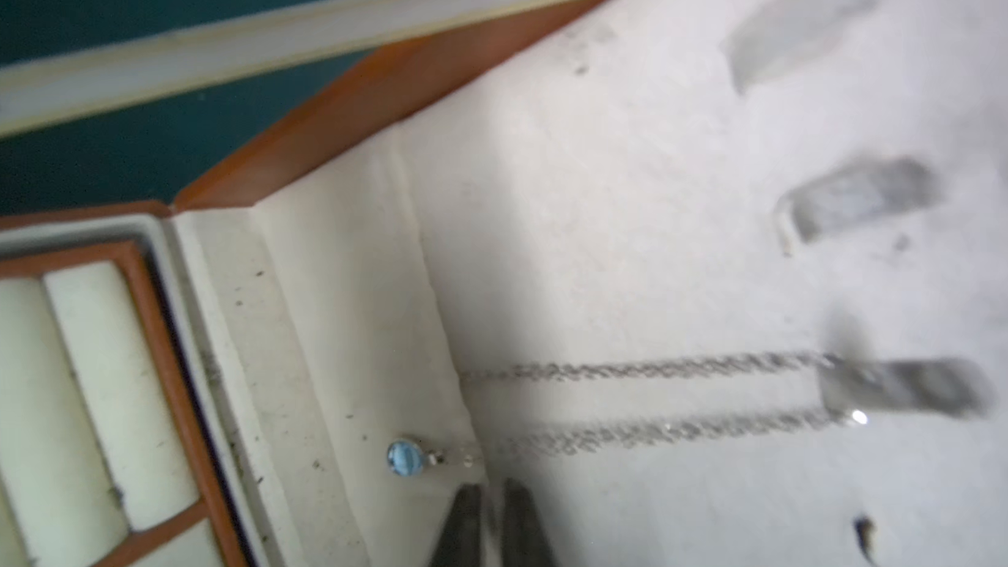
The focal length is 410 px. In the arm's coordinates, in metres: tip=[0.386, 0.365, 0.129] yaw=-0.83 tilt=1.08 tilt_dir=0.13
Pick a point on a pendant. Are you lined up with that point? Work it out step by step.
Pendant: pixel (405, 456)
Spot straight below the gripper: (485, 510)
Gap right in the picture: about -0.010 m
Gap up in the picture: about 0.011 m
Picture right, in the arm's axes = (cos(yaw), sin(yaw)) = (cos(-0.83), sin(-0.83)) = (0.675, -0.738)
Picture up, in the arm's axes = (-sin(yaw), cos(yaw)) = (0.738, 0.675)
Move = gap right * picture right + gap up * picture up = -0.010 * (0.675, -0.738) + 0.011 * (0.738, 0.675) = (0.001, 0.015) m
Target = tip + move = (0.386, 0.365) + (0.001, 0.015) = (0.387, 0.380) m
Length of the move = sqrt(0.001^2 + 0.015^2) = 0.015 m
Lined up (within 0.02 m)? 0.015 < 0.02, so yes
